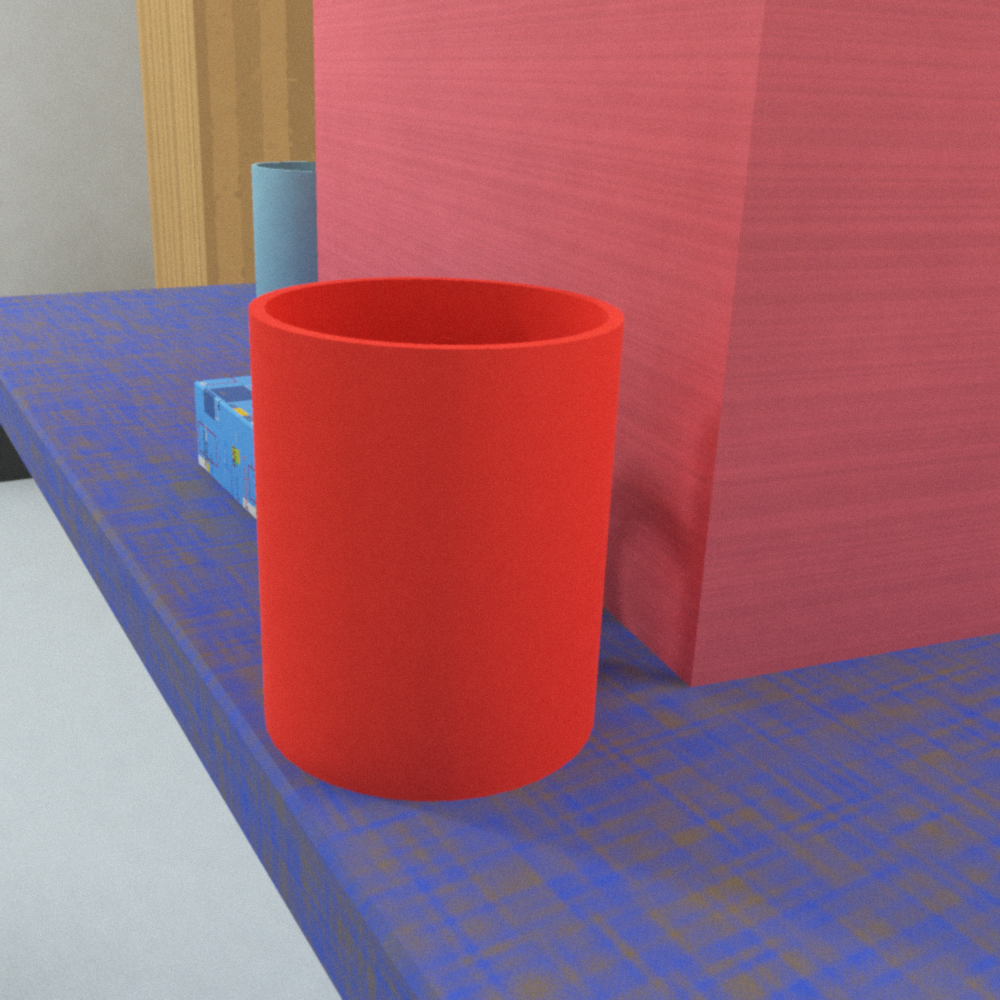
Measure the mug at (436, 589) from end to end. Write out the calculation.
Actual size ≈ 11.4 cm
Edges: (436, 277), (436, 800)
Size in pixels = 800 - 277 = 523 px
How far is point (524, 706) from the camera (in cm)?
21.8
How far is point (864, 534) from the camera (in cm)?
26.9
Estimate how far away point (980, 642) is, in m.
0.29
